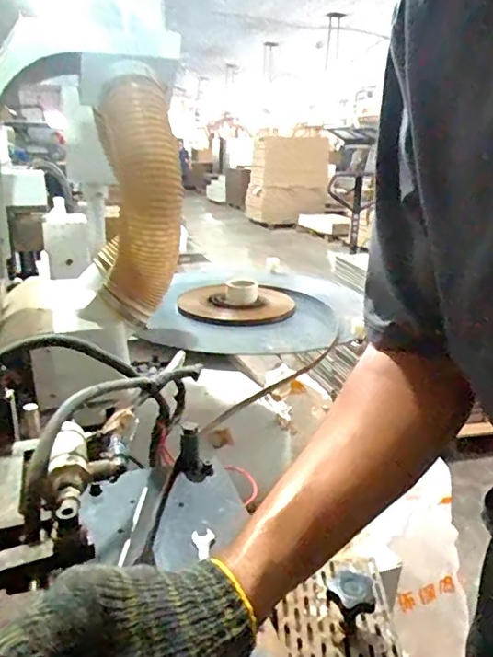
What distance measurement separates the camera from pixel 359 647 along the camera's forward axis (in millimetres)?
520

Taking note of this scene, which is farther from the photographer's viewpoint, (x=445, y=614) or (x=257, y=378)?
(x=445, y=614)

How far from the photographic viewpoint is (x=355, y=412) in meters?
0.416

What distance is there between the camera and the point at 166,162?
853 millimetres

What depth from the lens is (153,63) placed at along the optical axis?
0.869m

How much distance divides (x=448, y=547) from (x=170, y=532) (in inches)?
35.96

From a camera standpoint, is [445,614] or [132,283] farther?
[445,614]

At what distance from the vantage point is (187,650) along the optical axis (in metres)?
0.264

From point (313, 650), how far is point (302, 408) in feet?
2.012

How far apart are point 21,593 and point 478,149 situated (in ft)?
1.345

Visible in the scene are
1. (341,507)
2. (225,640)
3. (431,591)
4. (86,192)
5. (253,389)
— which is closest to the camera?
(225,640)

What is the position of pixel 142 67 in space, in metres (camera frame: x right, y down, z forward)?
(-0.168, -0.421, 0.850)

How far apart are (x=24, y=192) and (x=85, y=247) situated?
203mm

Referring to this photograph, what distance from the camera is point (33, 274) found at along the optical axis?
54.67 inches

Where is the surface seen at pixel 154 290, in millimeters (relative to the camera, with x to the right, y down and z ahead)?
(-162, -68, 933)

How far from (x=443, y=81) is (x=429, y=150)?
0.039m

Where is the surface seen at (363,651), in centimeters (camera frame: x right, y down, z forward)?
(11.5, 31.5, 51.5)

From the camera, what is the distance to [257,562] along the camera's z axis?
1.042ft

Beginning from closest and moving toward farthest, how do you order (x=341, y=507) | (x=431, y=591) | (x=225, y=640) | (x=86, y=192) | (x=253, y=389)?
1. (x=225, y=640)
2. (x=341, y=507)
3. (x=253, y=389)
4. (x=431, y=591)
5. (x=86, y=192)

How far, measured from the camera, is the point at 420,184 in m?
0.344

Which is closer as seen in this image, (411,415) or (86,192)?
(411,415)

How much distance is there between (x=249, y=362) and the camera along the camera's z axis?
1.128 metres

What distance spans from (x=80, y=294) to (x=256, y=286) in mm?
532
